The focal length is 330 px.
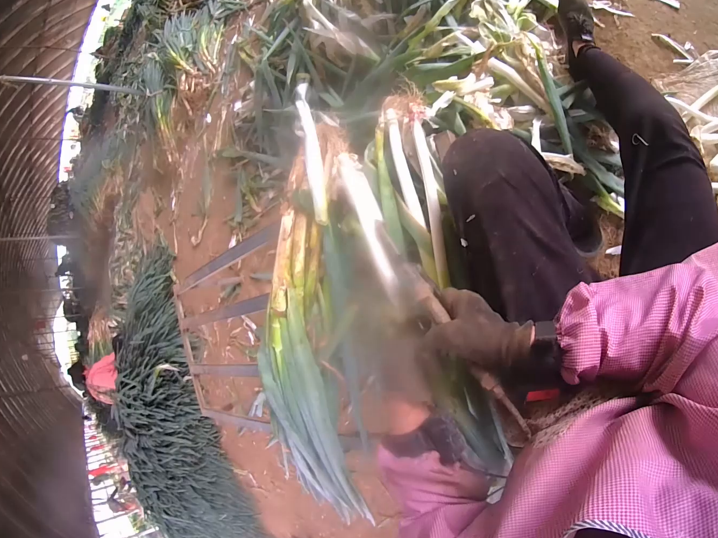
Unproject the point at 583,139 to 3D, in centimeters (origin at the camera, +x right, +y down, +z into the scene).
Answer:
(51.5, -30.0, 59.2)

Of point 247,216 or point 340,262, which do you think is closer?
point 340,262

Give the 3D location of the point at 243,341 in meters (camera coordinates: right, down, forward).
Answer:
(-0.544, 0.343, 1.466)

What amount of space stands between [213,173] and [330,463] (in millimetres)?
1435

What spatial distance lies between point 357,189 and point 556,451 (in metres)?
0.455

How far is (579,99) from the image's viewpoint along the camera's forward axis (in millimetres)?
559

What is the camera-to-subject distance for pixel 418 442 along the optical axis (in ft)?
1.216

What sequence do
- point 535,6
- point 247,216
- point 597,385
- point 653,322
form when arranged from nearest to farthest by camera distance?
point 653,322 → point 597,385 → point 535,6 → point 247,216

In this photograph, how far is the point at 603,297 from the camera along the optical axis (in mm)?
281

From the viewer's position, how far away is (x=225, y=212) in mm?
1463

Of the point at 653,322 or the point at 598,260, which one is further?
the point at 598,260

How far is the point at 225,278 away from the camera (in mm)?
1453

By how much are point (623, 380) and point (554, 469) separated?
0.359 ft

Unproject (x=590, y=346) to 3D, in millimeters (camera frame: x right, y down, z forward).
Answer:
(210, 74, 243)

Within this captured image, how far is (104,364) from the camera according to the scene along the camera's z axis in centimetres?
199.4

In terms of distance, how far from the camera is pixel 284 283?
1.975ft

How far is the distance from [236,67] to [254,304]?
4.306ft

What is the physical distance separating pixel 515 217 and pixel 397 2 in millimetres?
825

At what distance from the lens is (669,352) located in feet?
0.596

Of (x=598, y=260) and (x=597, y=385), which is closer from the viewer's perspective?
(x=597, y=385)

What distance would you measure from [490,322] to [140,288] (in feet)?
7.039

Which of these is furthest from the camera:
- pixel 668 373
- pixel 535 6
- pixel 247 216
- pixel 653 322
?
pixel 247 216

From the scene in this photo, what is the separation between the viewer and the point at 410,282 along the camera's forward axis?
1.274 ft
